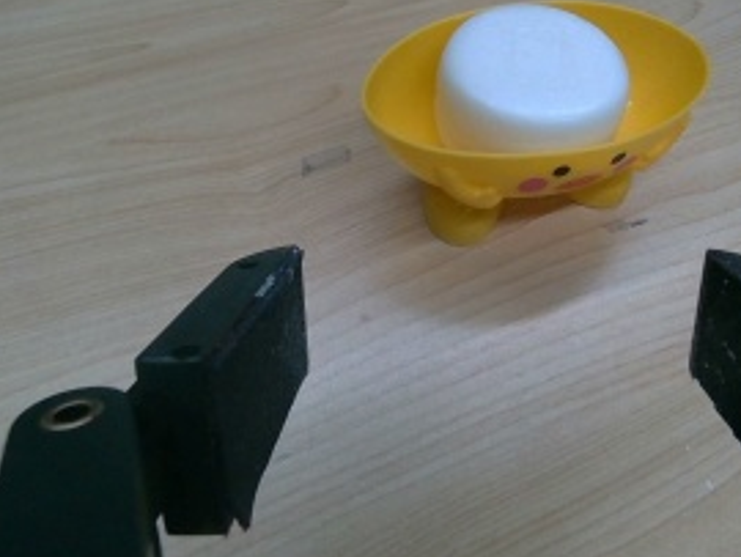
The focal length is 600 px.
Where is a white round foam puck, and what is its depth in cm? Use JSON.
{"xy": [531, 72], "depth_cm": 19.3}
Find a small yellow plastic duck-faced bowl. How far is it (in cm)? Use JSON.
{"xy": [514, 174], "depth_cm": 18.8}
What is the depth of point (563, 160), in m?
0.185
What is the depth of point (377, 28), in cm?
29.8
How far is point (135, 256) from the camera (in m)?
0.217
